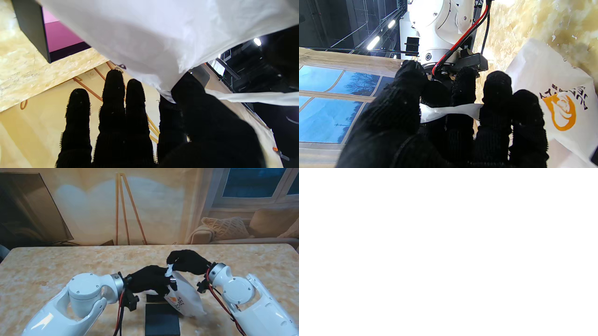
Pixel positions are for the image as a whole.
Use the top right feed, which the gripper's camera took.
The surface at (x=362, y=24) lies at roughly 4.4 m from the camera.
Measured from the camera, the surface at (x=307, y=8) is 2.8 m away.
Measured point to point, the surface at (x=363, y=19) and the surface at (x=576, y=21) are 5.2 m apart.
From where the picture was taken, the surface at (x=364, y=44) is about 4.5 m away.
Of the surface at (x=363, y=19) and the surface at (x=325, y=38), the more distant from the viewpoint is the surface at (x=363, y=19).
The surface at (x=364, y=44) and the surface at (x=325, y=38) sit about 1.2 m from each other.
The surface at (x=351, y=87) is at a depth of 0.8 m.
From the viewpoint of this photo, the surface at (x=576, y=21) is 0.3 m away.
